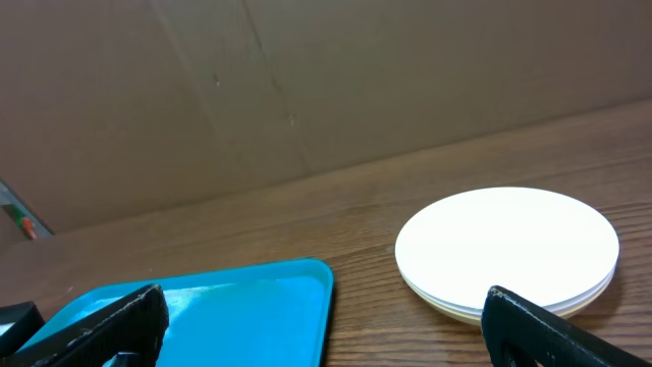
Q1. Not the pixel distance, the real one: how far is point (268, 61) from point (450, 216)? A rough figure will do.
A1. 0.38 m

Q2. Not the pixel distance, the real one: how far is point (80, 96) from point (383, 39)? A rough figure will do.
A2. 0.59 m

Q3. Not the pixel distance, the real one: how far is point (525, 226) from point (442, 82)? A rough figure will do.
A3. 0.28 m

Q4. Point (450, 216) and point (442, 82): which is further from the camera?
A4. Point (442, 82)

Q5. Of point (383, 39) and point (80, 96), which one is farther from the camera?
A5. Point (80, 96)

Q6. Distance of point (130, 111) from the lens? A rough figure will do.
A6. 0.64 m

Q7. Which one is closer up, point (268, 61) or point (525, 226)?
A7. Point (525, 226)

